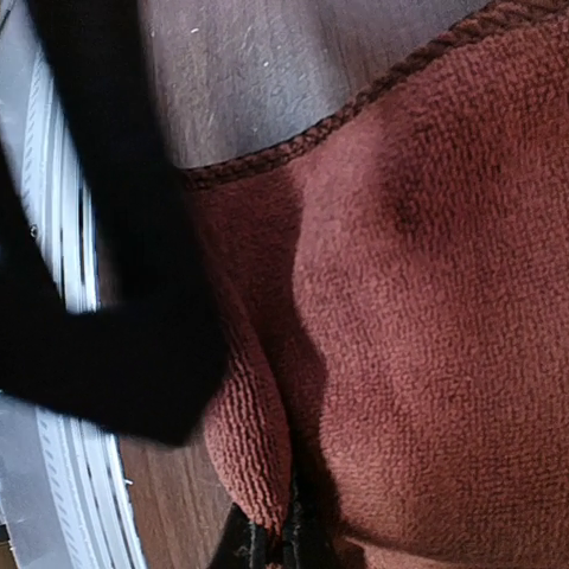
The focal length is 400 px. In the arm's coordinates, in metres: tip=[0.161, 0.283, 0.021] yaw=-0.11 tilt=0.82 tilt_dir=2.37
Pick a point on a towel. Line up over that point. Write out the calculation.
Towel: at (426, 260)
Going straight down, the gripper lands at: (281, 493)
Gap right in the picture ~ 0.037 m
Gap up in the picture ~ 0.057 m
Picture right, in the arm's axes = (cos(yaw), sin(yaw)) = (cos(-0.11), sin(-0.11)) = (0.994, -0.110)
Picture up, in the arm's axes = (-sin(yaw), cos(yaw)) = (0.110, 0.994)
Move = gap right * picture right + gap up * picture up = 0.037 * (0.994, -0.110) + 0.057 * (0.110, 0.994) = (0.043, 0.053) m
New position = tip + move = (0.161, 0.283) + (0.043, 0.053) = (0.204, 0.336) m
Distance to move = sqrt(0.043**2 + 0.053**2) = 0.068 m
Lined up to begin with (within 0.02 m)? 0.068 >= 0.02, so no
